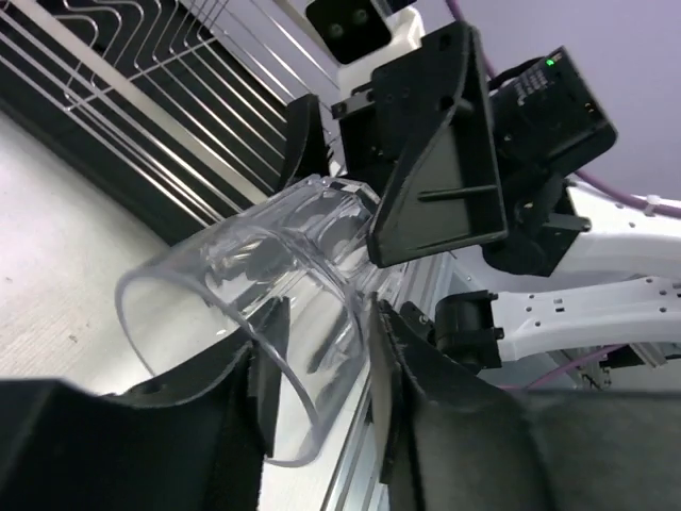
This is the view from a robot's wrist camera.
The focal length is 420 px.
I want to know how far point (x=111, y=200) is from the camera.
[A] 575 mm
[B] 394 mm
[B]

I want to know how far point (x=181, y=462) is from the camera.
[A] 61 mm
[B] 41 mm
[A]

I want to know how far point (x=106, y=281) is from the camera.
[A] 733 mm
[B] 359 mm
[B]

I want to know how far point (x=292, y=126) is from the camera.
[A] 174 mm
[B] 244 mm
[B]

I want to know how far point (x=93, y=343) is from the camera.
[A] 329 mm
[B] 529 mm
[A]

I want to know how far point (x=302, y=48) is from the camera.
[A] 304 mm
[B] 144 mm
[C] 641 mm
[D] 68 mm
[C]

